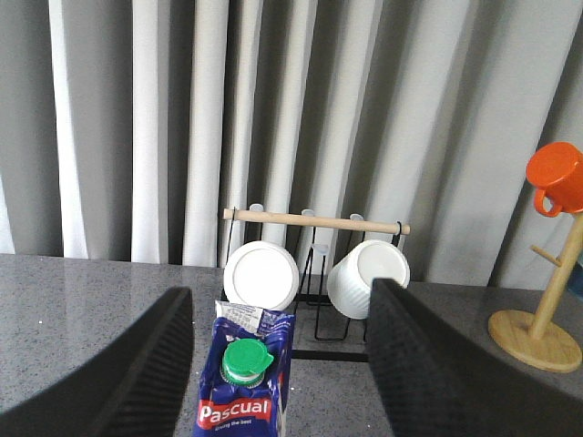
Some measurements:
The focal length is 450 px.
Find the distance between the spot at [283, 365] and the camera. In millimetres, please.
328

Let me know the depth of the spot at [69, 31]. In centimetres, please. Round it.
60

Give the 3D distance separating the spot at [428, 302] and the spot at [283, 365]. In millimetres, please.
508

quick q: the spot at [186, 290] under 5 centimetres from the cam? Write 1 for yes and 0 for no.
0

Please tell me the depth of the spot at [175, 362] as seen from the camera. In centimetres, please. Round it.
10

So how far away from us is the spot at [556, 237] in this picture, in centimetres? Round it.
80

